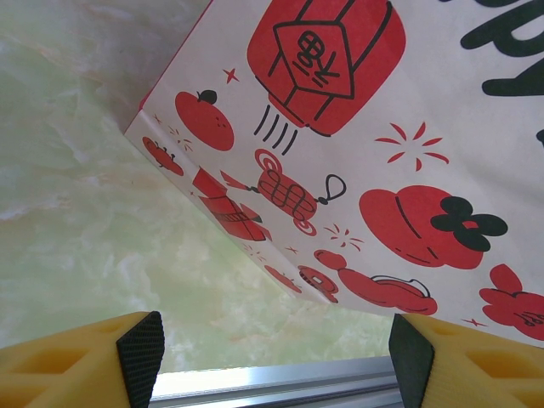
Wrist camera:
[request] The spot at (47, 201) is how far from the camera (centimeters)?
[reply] 22.0 centimetres from the camera.
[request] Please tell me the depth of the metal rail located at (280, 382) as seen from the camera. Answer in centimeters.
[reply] 30.8 centimetres or so.
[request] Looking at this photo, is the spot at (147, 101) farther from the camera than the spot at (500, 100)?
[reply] yes
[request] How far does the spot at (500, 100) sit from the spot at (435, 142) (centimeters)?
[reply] I'd say 2.3 centimetres.
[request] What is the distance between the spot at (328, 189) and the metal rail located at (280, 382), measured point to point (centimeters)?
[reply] ~22.9 centimetres
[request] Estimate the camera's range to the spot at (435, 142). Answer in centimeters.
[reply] About 10.8 centimetres.
